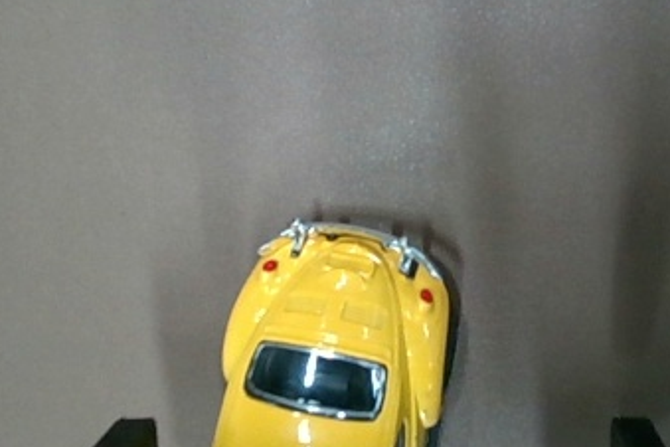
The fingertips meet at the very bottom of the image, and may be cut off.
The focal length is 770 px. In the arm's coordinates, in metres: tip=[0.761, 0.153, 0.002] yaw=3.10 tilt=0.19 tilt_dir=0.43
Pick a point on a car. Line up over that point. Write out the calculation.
Car: at (329, 424)
Spot straight below the gripper: (387, 432)
Offset right in the picture ~ -0.003 m
Offset up in the picture ~ 0.018 m
Picture right, in the arm's axes = (cos(yaw), sin(yaw)) = (cos(3.10), sin(3.10)) = (-0.999, 0.042)
Picture up, in the arm's axes = (-sin(yaw), cos(yaw)) = (-0.042, -0.999)
Move = offset right * picture right + offset up * picture up = -0.003 * (-0.999, 0.042) + 0.018 * (-0.042, -0.999) = (0.002, -0.018) m
Goal = tip + move = (0.761, 0.153) + (0.002, -0.018) = (0.763, 0.135) m
Distance to move = sqrt(0.002**2 + (-0.018)**2) = 0.018 m
Lined up already (within 0.02 m)? 0.018 < 0.02, so yes
